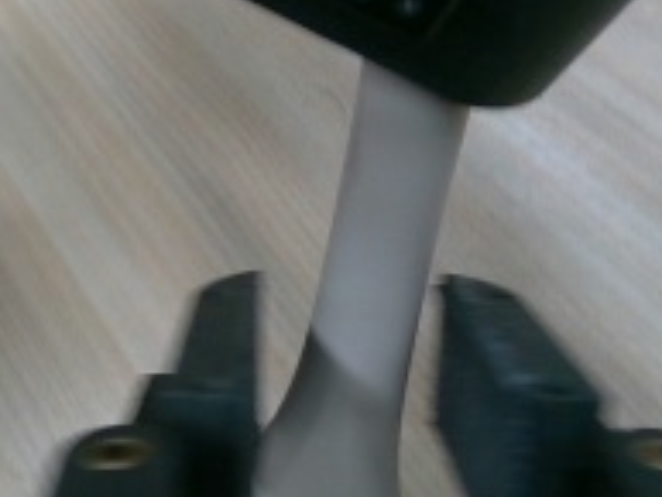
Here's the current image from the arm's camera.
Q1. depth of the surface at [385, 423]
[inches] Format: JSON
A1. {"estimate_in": 4.9}

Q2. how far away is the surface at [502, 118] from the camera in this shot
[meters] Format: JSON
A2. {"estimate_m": 0.164}

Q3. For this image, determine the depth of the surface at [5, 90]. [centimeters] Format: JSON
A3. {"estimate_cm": 19.0}

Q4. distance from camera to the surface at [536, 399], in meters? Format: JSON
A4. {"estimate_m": 0.074}

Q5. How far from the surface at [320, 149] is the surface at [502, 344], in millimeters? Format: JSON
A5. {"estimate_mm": 92}

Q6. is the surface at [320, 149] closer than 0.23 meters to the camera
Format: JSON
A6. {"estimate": true}

